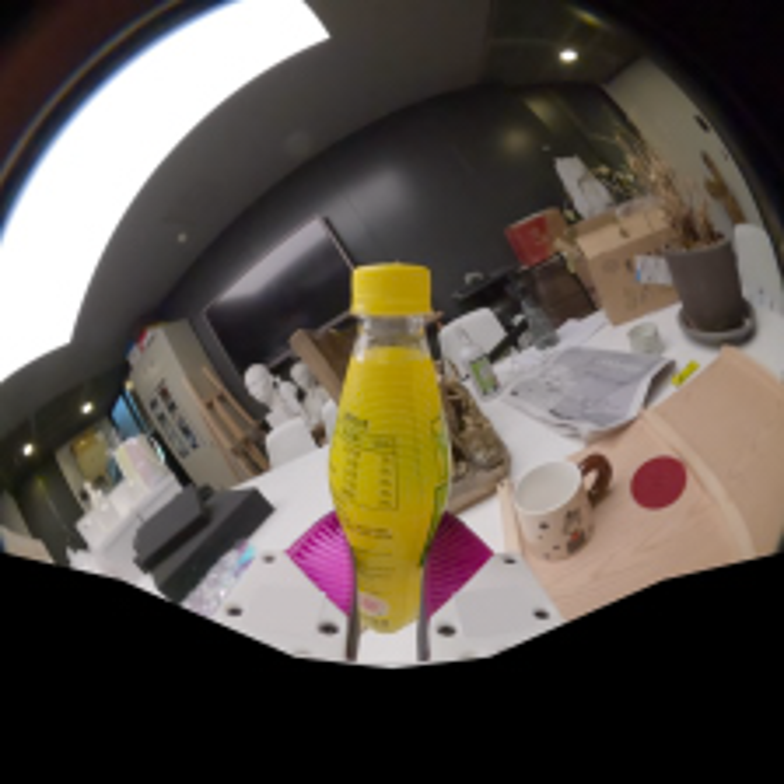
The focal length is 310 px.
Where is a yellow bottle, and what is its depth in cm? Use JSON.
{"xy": [390, 460], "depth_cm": 9.7}
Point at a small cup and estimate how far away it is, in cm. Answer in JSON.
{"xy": [540, 495], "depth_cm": 33.5}
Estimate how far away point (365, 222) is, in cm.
221.7
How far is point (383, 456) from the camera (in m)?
0.097
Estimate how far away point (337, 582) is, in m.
0.085
